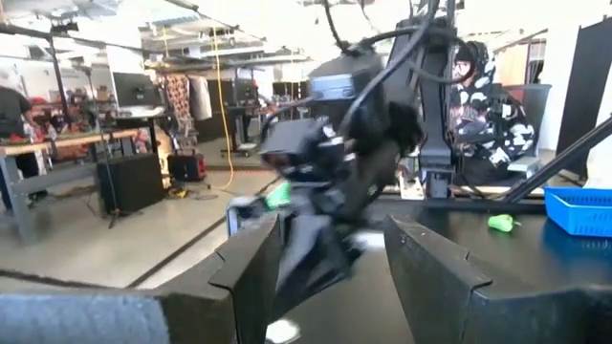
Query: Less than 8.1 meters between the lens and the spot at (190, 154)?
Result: yes
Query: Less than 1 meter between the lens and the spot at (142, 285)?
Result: no
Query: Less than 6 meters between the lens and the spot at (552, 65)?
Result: yes
